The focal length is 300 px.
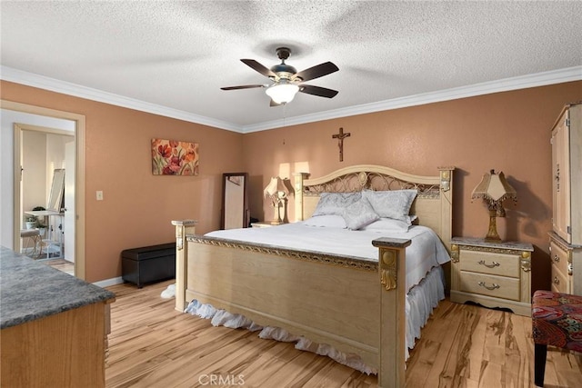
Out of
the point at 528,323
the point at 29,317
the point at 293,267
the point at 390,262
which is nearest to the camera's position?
the point at 29,317

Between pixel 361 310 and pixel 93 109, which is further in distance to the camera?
pixel 93 109

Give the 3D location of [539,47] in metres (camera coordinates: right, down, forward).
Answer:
(2.13, -1.25, 2.60)

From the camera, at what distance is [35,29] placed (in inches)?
91.7

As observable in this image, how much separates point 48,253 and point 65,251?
19.0 inches

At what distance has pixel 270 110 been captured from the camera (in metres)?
4.72

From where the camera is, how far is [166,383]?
1.96m

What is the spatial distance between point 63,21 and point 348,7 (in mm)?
2061

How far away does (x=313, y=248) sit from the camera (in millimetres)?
2422

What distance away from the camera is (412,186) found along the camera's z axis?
13.2ft

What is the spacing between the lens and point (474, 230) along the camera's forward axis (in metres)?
3.62

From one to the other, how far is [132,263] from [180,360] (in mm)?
2071

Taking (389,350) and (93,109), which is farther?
(93,109)

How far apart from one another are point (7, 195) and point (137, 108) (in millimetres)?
2193

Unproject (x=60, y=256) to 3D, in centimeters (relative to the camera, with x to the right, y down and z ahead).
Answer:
(-436, 119, 574)

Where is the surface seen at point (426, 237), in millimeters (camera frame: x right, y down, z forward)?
(1432, 460, 3199)

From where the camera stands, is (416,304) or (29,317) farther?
(416,304)

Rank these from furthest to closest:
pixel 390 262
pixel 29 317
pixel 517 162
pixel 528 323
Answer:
pixel 517 162 → pixel 528 323 → pixel 390 262 → pixel 29 317

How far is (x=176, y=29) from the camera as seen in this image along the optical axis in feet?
7.62

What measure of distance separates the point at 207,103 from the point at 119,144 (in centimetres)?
130

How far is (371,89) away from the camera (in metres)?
3.71

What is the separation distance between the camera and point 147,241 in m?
4.37

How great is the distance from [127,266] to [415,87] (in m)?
4.24
